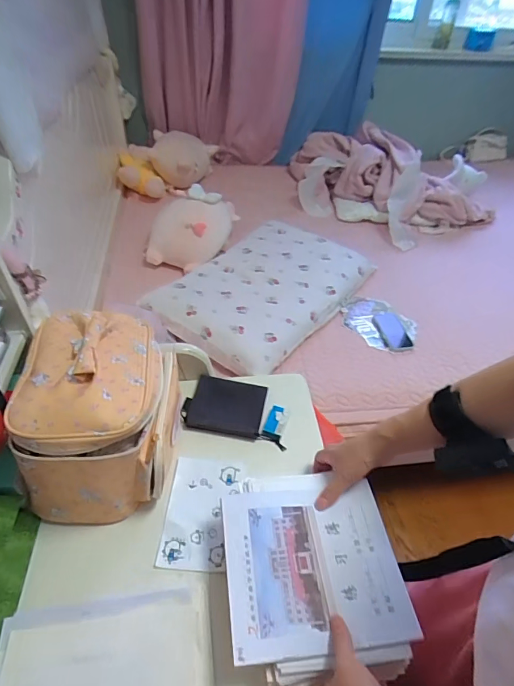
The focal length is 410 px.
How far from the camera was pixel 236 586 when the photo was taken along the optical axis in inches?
17.16

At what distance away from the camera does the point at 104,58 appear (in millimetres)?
1357

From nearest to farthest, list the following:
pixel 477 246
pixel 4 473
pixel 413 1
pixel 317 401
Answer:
pixel 4 473, pixel 317 401, pixel 477 246, pixel 413 1

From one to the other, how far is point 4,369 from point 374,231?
1316 millimetres

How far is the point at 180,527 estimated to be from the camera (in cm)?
54.0

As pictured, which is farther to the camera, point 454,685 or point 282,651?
point 454,685

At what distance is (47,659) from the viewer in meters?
0.426

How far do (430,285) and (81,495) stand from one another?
1396 mm

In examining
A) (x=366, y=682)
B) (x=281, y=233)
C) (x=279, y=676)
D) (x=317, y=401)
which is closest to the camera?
(x=366, y=682)

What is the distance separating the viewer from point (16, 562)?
1.596ft

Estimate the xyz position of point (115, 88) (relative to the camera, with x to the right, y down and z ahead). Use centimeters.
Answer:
(-51.6, -92.6, 148.8)

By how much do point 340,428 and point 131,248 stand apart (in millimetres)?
1075

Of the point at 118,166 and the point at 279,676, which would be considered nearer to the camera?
the point at 279,676

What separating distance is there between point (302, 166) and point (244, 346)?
1.052 m

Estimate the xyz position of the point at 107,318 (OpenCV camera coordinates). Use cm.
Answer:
(-20.3, -3.3, 55.4)

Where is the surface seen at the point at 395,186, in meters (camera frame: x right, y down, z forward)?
(0.518, -0.583, 1.523)

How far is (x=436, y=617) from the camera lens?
488mm

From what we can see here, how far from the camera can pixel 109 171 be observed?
148.9 cm

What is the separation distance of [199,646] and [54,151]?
1215mm

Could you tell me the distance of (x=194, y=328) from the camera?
1065 mm

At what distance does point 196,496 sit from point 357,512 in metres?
0.219

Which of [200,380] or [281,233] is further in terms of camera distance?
[281,233]

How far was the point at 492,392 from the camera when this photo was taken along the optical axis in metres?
0.409
